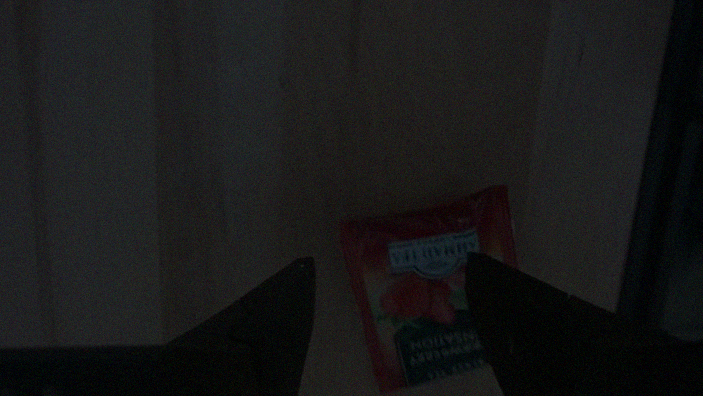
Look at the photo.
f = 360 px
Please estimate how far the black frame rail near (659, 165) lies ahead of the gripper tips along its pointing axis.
1.5 in or so.
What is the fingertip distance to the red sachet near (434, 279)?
Around 1.5 in, I'd say.
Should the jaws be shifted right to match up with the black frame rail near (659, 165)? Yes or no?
Yes
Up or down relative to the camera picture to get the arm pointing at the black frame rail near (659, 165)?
Up in the wrist-cam view.
